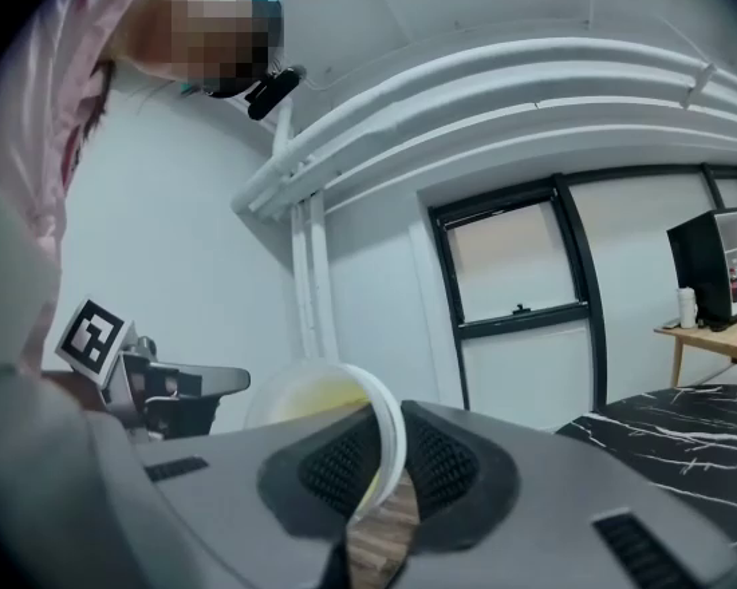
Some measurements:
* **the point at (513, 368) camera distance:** 1054 mm
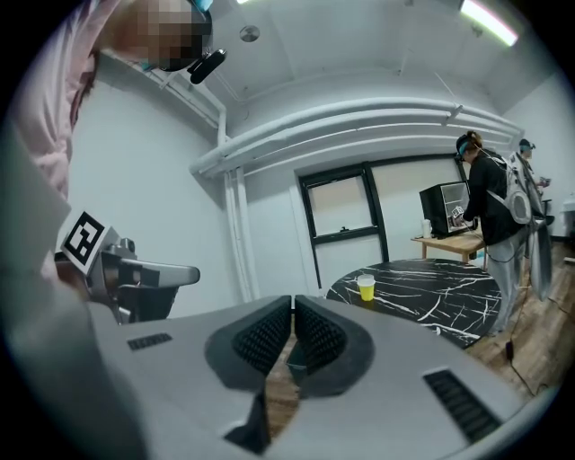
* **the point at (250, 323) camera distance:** 61 mm
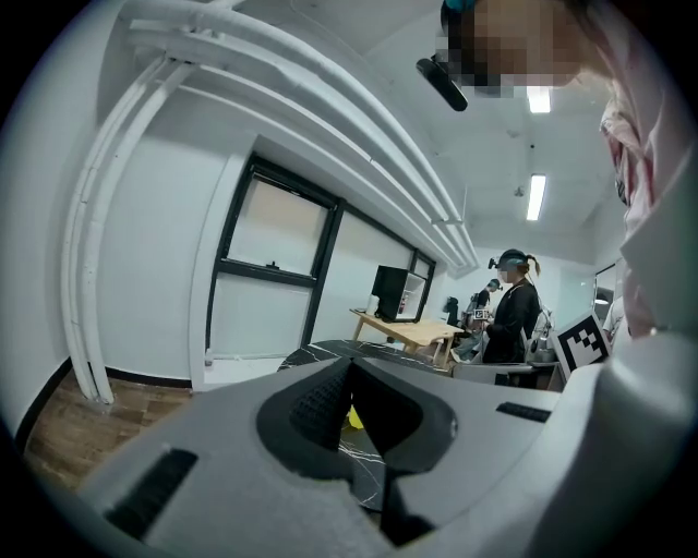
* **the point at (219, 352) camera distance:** 1123 mm
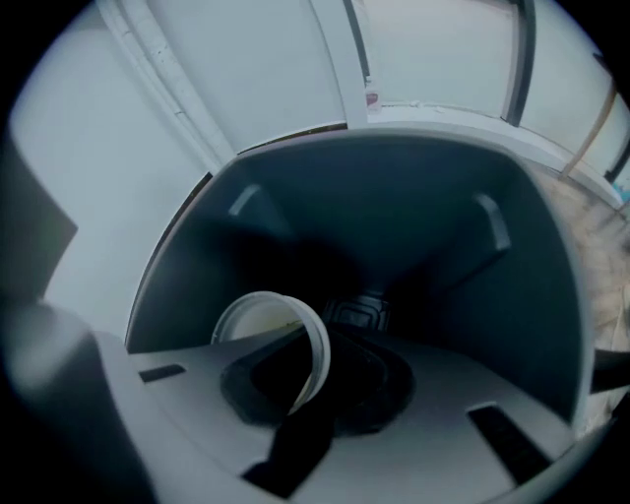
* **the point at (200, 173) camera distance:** 837 mm
